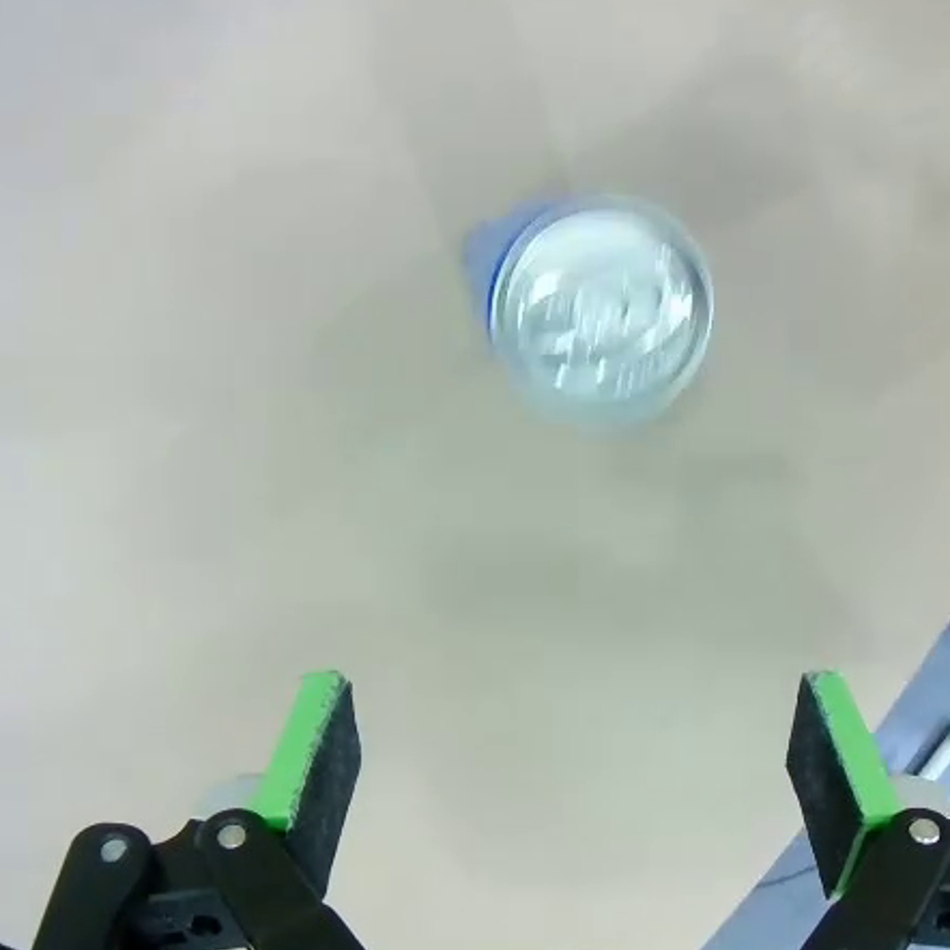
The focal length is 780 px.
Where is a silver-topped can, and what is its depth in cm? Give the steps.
Position in the image: (600, 297)
Endpoints: (488, 309), (712, 309)
Apparent size = 712 - 488 = 224 px
Actual size ≈ 5.4 cm
Depth = focal length · actual size / apparent size = 780 · 5.4 / 224 = 18.8 cm
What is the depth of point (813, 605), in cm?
37.9
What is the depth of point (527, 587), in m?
0.35
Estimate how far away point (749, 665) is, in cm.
38.6
